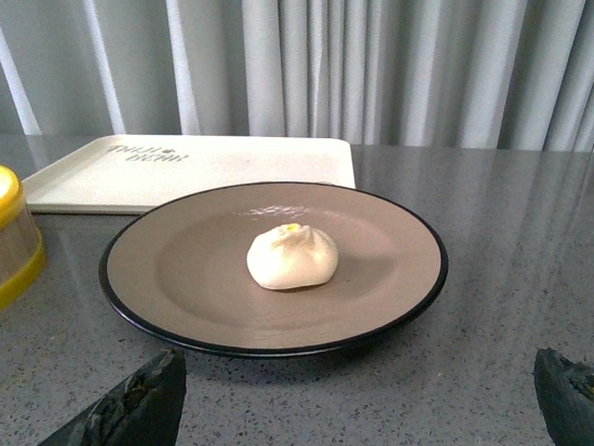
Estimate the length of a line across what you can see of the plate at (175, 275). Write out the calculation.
True size ≈ 21.0 cm
Edges: (99, 269), (446, 269)
Size in the image = 446 - 99 = 347 px
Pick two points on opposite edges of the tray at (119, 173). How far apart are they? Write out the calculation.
True size ≈ 38.7 cm
Edges: (34, 174), (353, 174)
Size in the image = 353 - 34 = 319 px
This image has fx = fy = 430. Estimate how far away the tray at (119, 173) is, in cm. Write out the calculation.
Depth = focal length · true size / size in the image = 430 · 38.7 / 319 = 52.2 cm
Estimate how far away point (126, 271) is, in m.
0.264
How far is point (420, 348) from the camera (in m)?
0.272
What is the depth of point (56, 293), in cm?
32.2
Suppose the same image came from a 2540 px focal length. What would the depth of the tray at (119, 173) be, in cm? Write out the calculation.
Depth = focal length · true size / size in the image = 2540 · 38.7 / 319 = 308.1 cm
